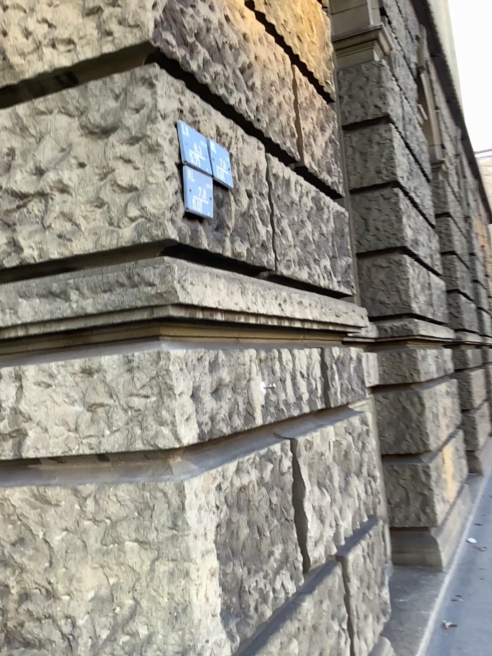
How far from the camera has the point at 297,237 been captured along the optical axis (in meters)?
2.54

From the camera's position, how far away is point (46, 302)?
1.70 m

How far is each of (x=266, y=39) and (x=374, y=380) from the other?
2.77m

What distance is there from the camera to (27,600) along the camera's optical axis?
1.72 m

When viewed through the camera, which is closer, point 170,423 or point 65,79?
point 170,423

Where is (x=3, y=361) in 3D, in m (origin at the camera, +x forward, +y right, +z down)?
(1.82, -0.66, 0.09)

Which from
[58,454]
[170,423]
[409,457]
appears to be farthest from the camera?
[409,457]

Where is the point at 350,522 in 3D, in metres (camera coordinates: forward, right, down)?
(2.73, 0.43, 0.79)

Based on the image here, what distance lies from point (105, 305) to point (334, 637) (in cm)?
156

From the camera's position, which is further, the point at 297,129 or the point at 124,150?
the point at 297,129

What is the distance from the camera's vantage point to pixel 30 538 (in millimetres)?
1727

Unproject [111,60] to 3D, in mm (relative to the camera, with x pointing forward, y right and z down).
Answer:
(1717, -356, -707)

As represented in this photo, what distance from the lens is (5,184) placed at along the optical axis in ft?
5.96

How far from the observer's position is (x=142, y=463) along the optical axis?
1718 millimetres

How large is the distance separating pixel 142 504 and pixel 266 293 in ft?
2.69

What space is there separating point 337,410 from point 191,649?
1438mm

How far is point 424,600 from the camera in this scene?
4.05 meters

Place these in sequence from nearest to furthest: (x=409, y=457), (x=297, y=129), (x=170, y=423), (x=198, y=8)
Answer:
(x=170, y=423), (x=198, y=8), (x=297, y=129), (x=409, y=457)

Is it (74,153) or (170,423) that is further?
(74,153)

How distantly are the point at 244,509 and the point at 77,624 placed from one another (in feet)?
1.65

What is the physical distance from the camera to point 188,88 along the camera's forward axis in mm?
1833

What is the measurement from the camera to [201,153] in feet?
5.95

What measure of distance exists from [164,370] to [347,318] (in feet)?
5.16
